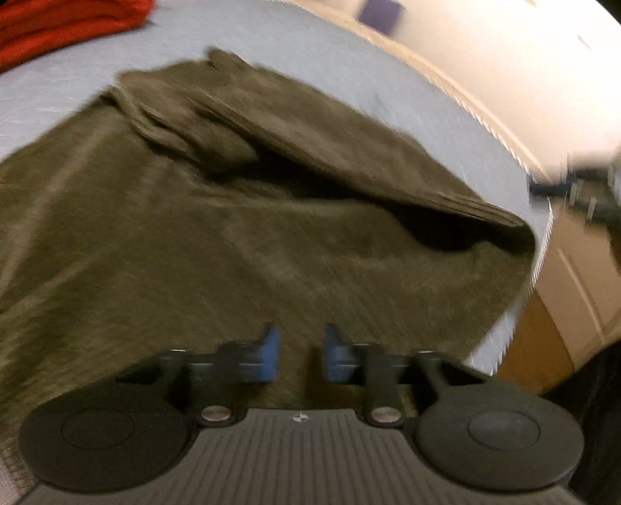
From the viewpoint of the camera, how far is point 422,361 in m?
0.088

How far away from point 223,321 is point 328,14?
145.4 cm

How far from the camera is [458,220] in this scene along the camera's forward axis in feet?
0.915

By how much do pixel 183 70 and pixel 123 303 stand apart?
364 millimetres

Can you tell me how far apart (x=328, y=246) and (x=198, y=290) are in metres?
0.103

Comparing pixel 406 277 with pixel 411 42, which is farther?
pixel 411 42

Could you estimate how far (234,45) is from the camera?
497 mm

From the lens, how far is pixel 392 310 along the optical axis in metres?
0.214

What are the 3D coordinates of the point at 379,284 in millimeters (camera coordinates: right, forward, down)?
(60, 225, 17)

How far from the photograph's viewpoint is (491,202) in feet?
1.448

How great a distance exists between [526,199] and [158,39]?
3.041ft

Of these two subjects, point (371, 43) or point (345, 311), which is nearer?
point (345, 311)

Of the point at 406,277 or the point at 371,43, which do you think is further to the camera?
the point at 371,43

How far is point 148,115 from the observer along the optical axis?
236 mm

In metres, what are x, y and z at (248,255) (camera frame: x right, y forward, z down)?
(-0.038, 0.205, -0.005)

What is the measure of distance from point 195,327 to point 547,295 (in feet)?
5.012

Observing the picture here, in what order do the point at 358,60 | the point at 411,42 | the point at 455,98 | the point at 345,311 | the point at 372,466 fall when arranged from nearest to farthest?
1. the point at 372,466
2. the point at 345,311
3. the point at 358,60
4. the point at 455,98
5. the point at 411,42

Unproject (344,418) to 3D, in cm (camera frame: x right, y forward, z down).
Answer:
(1.0, 6.3, 3.7)

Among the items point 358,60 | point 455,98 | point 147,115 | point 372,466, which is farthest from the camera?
point 455,98

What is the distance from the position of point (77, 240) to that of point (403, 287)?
0.254m

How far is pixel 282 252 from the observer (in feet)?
0.702

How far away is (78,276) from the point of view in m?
0.151

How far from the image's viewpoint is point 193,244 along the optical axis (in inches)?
7.66
